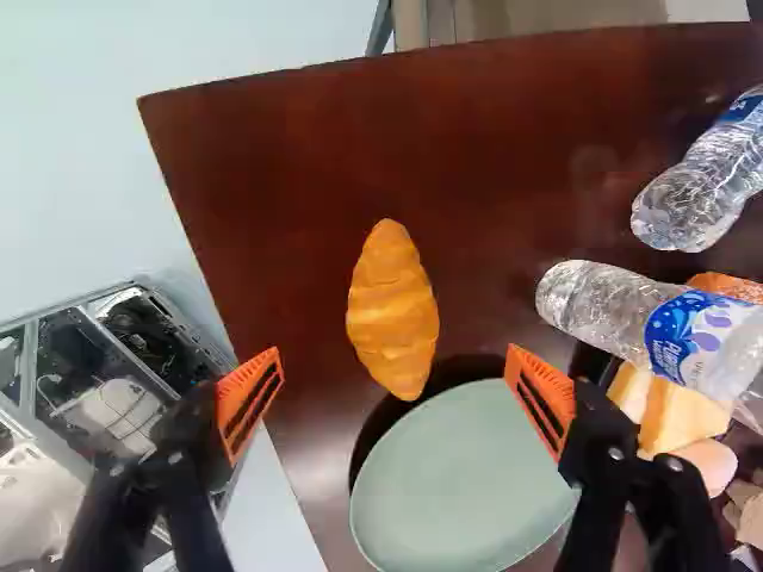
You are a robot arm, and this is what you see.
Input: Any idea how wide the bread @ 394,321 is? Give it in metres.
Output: Roughly 0.064 metres.
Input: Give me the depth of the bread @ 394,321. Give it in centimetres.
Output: Roughly 19.4 centimetres.
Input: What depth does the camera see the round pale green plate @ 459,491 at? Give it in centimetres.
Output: Roughly 30.1 centimetres.
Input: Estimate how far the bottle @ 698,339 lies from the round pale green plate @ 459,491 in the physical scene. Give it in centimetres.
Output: Roughly 25.8 centimetres.
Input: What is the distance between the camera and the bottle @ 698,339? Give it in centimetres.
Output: Roughly 14.0 centimetres.
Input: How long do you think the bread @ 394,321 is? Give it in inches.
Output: Roughly 5.1 inches.
